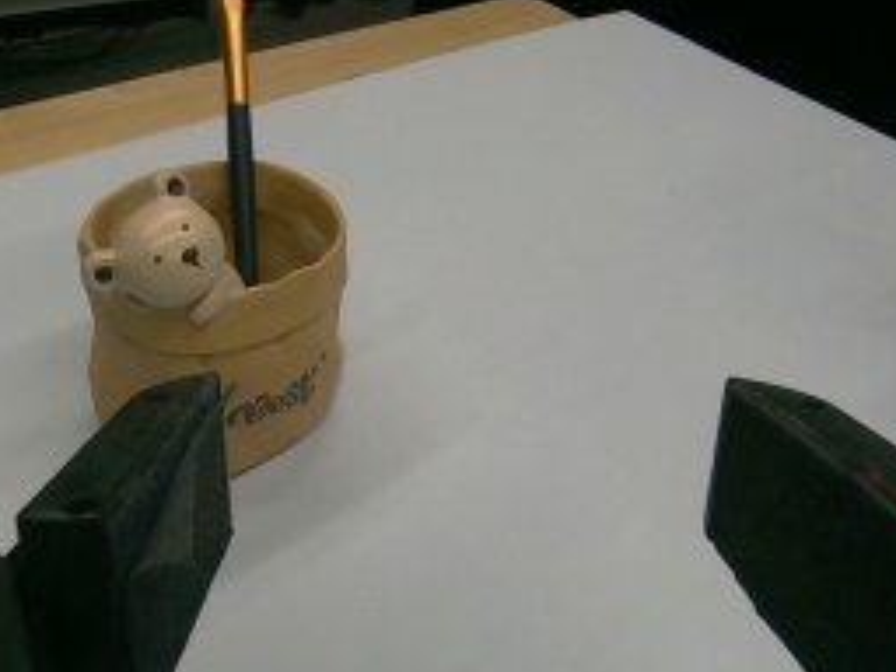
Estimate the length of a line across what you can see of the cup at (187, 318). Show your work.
Real size ~ 7.2 cm
Opposite edges: (92, 318), (337, 318)
Apparent size = 337 - 92 = 245 px
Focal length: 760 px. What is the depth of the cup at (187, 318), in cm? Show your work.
Distance from the camera = focal length * real size / apparent size = 760 * 7.2 / 245 = 22.3 cm
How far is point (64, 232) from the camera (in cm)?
33.6
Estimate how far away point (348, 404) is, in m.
0.29
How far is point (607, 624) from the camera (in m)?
0.24
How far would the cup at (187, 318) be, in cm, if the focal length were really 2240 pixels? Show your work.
Distance from the camera = focal length * real size / apparent size = 2240 * 7.2 / 245 = 65.8 cm
